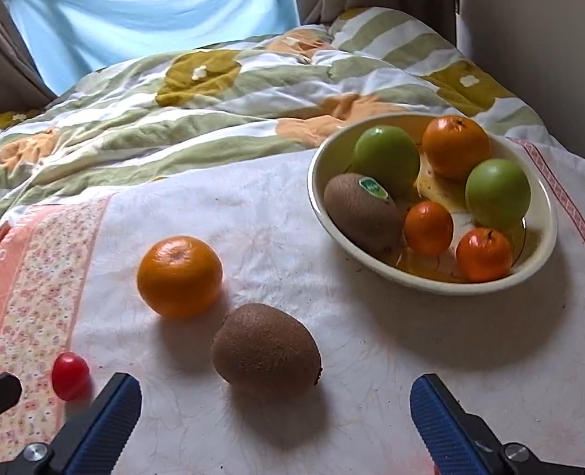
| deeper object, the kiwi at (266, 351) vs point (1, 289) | point (1, 289) |
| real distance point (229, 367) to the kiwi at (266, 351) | 0.9 inches |
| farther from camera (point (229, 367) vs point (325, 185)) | point (325, 185) |
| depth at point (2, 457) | 6.5 inches |
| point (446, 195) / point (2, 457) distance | 16.8 inches |
